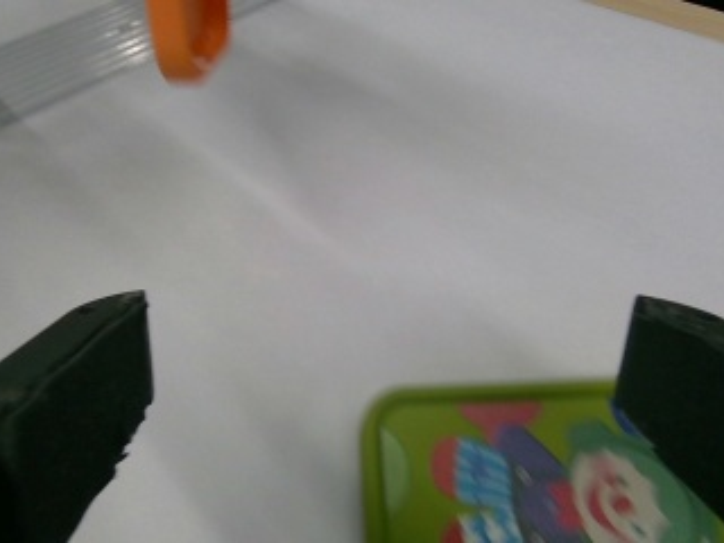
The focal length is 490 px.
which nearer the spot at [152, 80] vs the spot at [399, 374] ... the spot at [399, 374]
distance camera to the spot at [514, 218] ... 22 centimeters
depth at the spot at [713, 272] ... 21 centimeters
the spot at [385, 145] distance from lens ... 25 centimeters
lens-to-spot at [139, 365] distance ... 8 centimeters
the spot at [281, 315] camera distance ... 19 centimeters
